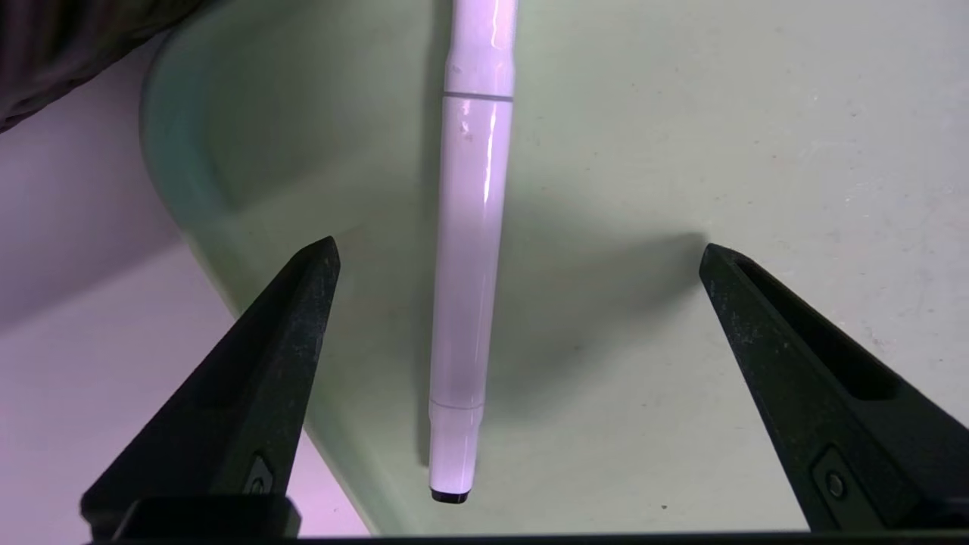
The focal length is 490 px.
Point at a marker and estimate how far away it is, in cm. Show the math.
Position in the image: (466, 264)
Endpoints: (437, 248), (499, 252)
Span in the image = √((499 − 437)² + (252 − 248)²) = 62 px
Real span ≈ 1.6 cm
Depth = focal length × real span ÷ span in the image = 490 × 1.6 ÷ 62 = 12.6 cm
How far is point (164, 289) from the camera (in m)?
0.15
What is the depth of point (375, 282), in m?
0.14
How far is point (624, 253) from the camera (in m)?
0.13
